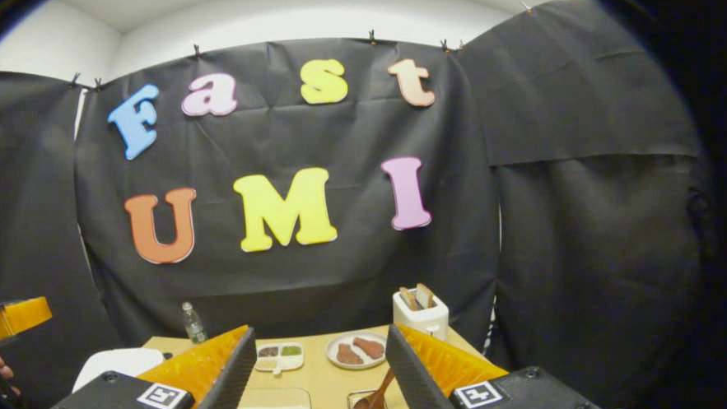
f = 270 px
Seen from the camera, the point at (249, 230) lies at a depth of 902 mm.
Measured from the camera, the point at (409, 252) is 1050 mm away.
Measured point to point, the point at (494, 263) and the point at (230, 290) are 1160 mm apart.
The image puts the point at (300, 241) at a depth of 946 mm.
